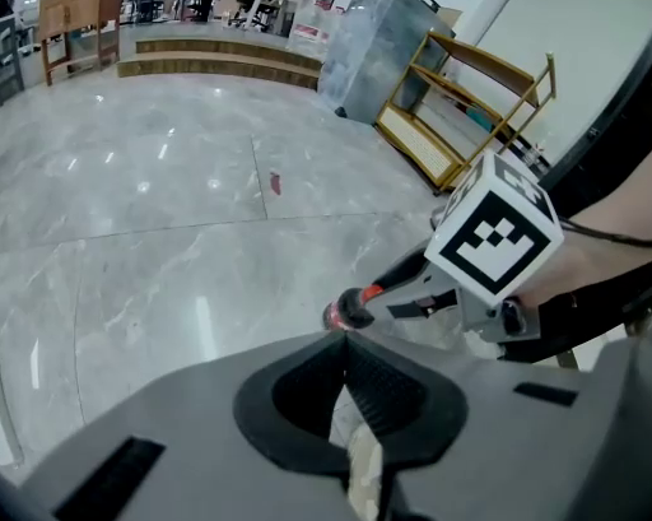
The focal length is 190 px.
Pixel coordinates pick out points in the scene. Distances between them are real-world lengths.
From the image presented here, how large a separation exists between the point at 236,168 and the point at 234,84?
88.4cm

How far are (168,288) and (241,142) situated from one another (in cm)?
52.1

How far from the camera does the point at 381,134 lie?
1.055 meters

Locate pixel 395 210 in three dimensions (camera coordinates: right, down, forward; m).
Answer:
(0.250, -0.177, 0.648)

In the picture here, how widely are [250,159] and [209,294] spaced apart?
1.390ft

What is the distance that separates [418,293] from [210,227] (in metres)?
0.413

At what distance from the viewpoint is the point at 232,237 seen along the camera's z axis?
0.393 meters

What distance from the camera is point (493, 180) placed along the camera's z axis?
75 millimetres

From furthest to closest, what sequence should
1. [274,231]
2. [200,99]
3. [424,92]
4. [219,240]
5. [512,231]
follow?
[424,92] → [200,99] → [274,231] → [219,240] → [512,231]

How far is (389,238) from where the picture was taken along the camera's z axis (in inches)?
21.99

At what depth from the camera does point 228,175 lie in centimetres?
47.1

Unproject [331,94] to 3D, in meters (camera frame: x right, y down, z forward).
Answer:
(0.018, -1.084, 0.992)

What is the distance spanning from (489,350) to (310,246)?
25.32 inches

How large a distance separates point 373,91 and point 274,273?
1202 millimetres

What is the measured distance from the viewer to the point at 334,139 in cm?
78.7

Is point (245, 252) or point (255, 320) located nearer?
point (255, 320)

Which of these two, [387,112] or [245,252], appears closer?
[245,252]

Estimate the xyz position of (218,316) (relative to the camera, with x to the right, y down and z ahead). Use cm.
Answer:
(-18.6, 10.0, 31.5)

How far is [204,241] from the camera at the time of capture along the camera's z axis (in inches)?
14.42

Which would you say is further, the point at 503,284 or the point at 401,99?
the point at 401,99

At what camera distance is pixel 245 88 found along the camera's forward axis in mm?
820

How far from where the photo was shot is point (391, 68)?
29.11 inches

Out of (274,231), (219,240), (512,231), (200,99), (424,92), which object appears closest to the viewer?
(512,231)
